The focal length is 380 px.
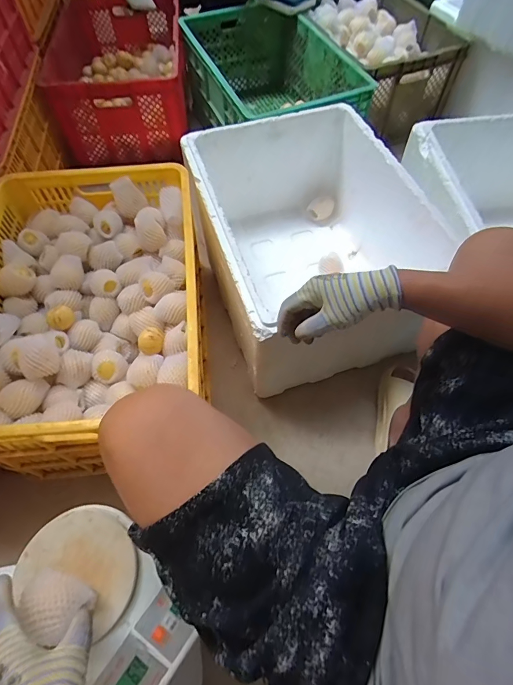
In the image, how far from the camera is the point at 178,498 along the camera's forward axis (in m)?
0.34

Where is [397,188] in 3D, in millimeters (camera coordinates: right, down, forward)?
(314, -342, 856)

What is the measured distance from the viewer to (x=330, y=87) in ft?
4.20

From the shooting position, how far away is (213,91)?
1236 millimetres

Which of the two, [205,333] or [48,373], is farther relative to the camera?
[205,333]

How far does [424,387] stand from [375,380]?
36.3 cm

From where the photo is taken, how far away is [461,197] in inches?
31.62

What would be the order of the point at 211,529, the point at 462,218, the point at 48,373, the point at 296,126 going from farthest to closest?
the point at 296,126 → the point at 462,218 → the point at 48,373 → the point at 211,529

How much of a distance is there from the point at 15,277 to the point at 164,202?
34.4 centimetres

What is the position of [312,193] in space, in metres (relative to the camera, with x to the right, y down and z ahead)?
(0.167, -0.440, 1.138)

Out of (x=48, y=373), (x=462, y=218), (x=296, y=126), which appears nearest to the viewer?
(x=48, y=373)

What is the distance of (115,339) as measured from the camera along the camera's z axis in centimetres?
77.6

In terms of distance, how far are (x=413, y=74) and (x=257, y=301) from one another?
110.7cm

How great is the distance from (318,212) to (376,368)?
1.703ft

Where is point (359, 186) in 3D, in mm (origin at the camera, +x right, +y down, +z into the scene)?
(286, -432, 1064)

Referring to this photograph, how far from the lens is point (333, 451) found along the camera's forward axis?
0.84 metres

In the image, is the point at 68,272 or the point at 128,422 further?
the point at 68,272

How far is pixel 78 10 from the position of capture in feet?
4.68

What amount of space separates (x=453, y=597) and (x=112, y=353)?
2.153 feet

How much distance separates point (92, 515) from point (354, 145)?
968mm

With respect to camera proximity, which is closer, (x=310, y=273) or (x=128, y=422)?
(x=128, y=422)

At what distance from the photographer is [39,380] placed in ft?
2.21

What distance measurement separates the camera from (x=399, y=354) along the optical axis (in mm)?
936
